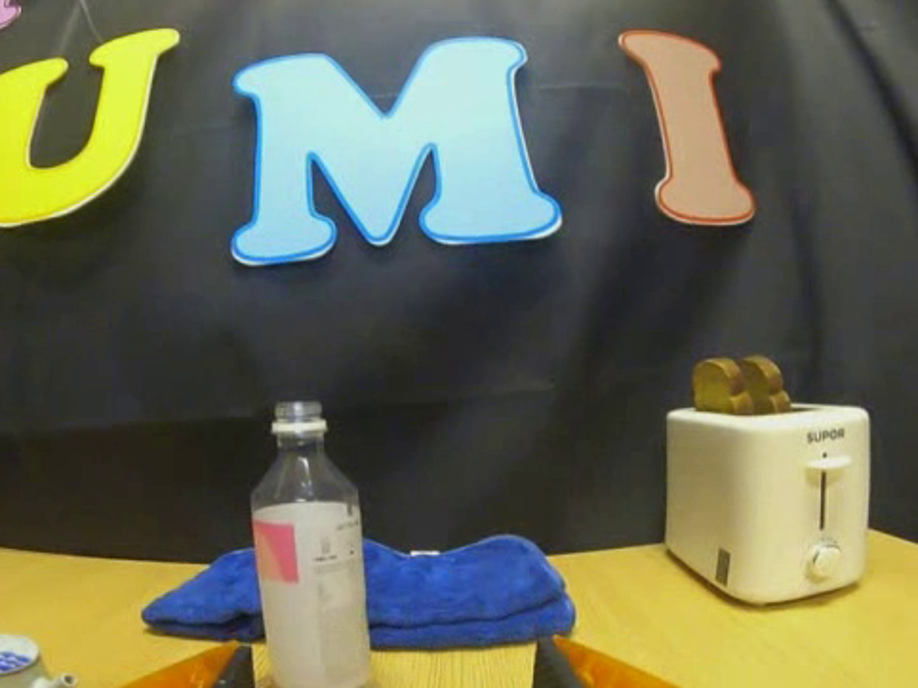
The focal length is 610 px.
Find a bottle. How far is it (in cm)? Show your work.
Position in the image: (305, 505)
Edges: (256, 560), (362, 552)
Size in pixels = √((362 - 256)² + (560 - 552)²) = 106 px
True size ≈ 5.9 cm
Depth = focal length × true size / size in pixels = 610 × 5.9 / 106 = 34.0 cm
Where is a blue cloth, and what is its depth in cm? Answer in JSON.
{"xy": [475, 597], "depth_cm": 44.0}
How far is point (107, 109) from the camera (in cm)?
65.3
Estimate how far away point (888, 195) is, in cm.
54.9
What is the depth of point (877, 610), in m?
0.31
